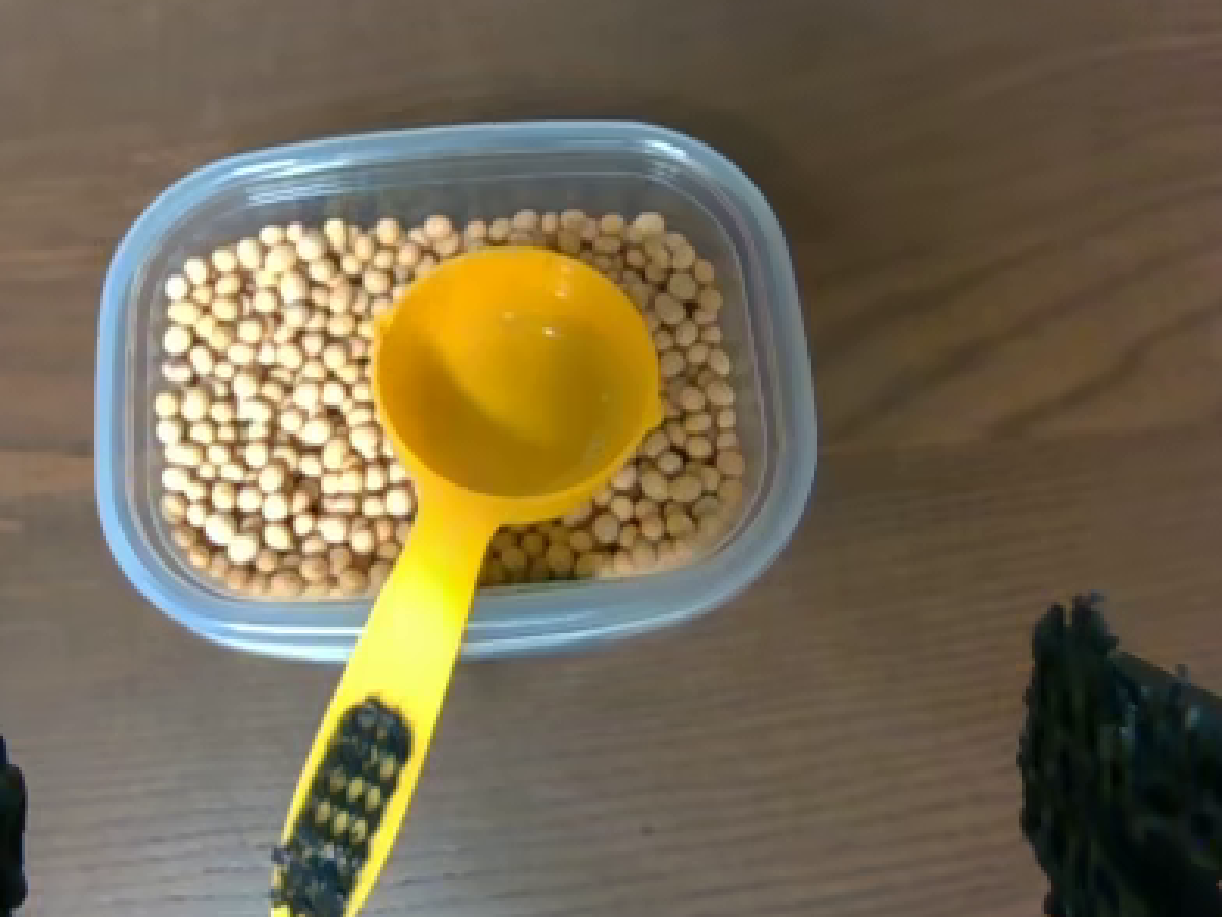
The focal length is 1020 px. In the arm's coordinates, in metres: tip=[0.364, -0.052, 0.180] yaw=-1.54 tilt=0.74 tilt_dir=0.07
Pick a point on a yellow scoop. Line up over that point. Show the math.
Yellow scoop: pixel (515, 360)
Spot straight below the gripper: (507, 737)
Offset right in the image ≈ 0.003 m
Offset up in the image ≈ 0.087 m
Image right, in the arm's axes = (cos(yaw), sin(yaw)) = (cos(-1.54), sin(-1.54)) = (0.031, -1.000)
Image up, in the arm's axes = (-sin(yaw), cos(yaw)) = (1.000, 0.031)
Move = offset right · image right + offset up · image up = 0.003 · (0.031, -1.000) + 0.087 · (1.000, 0.031) = (0.087, 0.000) m
New position = tip + move = (0.364, -0.052) + (0.087, 0.000) = (0.451, -0.052) m
Length of the move = √(0.087² + 0.000²) = 0.087 m
Lined up before moving (within 0.02 m)? 0.087 ≥ 0.02, so no
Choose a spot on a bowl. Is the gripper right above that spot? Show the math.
Bowl: pixel (487, 169)
Spot straight below the gripper: (507, 737)
Offset right in the image ≈ -0.005 m
Offset up in the image ≈ 0.131 m
Image right, in the arm's axes = (cos(yaw), sin(yaw)) = (cos(-1.54), sin(-1.54)) = (0.031, -1.000)
Image up, in the arm's axes = (-sin(yaw), cos(yaw)) = (1.000, 0.031)
Move = offset right · image right + offset up · image up = -0.005 · (0.031, -1.000) + 0.131 · (1.000, 0.031) = (0.131, 0.009) m
New position = tip + move = (0.364, -0.052) + (0.131, 0.009) = (0.495, -0.043) m
Length of the move = √(0.131² + 0.009²) = 0.131 m
Lined up (within 0.02 m)? 0.131 ≥ 0.02, so no
